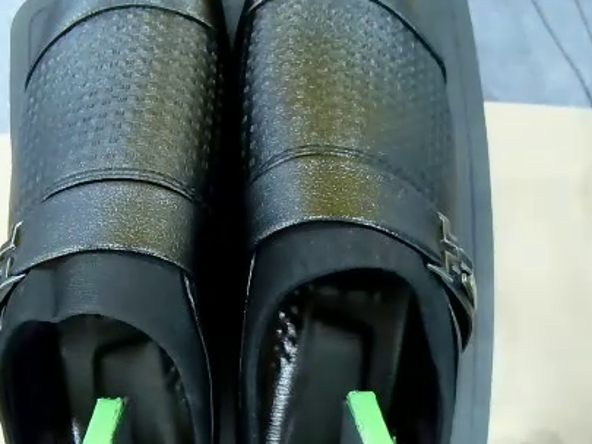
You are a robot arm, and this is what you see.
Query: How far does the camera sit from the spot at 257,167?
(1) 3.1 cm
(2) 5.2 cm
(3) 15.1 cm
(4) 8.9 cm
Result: 3
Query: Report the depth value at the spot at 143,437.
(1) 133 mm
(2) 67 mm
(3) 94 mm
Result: 1
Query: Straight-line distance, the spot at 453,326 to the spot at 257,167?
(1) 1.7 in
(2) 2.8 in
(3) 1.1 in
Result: 2
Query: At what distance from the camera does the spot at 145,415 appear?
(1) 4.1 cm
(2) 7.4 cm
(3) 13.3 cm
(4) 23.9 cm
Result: 3
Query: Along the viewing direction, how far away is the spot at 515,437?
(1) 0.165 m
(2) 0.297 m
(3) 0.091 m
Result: 2
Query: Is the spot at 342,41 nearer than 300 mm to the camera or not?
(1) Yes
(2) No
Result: 1
